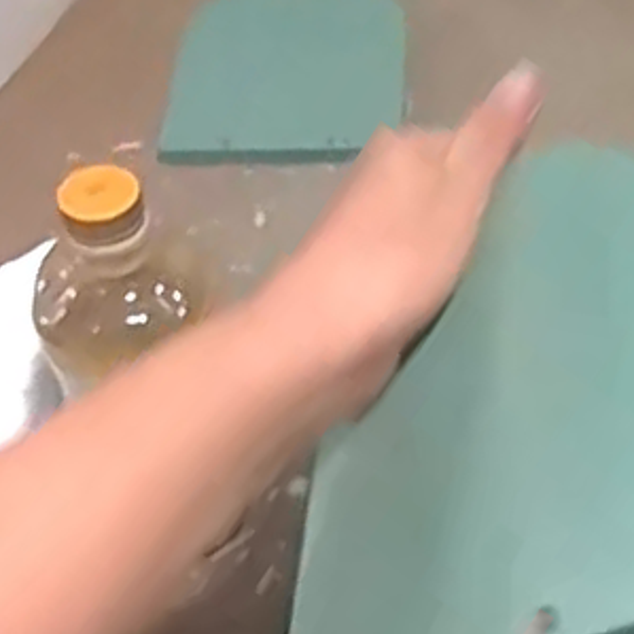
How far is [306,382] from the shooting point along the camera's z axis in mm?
354

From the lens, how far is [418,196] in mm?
386

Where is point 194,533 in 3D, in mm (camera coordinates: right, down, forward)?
(-34, 59, 341)

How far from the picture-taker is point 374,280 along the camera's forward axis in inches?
14.46

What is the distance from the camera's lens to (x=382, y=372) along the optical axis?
385 mm

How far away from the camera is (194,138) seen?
2.547ft

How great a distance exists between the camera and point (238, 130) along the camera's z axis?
0.779 metres

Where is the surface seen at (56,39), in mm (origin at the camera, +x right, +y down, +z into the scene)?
(-182, -194, 891)

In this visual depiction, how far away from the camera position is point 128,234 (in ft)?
1.521

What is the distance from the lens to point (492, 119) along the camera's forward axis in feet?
1.335

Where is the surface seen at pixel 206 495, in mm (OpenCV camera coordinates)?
(-30, 49, 341)

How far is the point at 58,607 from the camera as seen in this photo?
1.013 ft
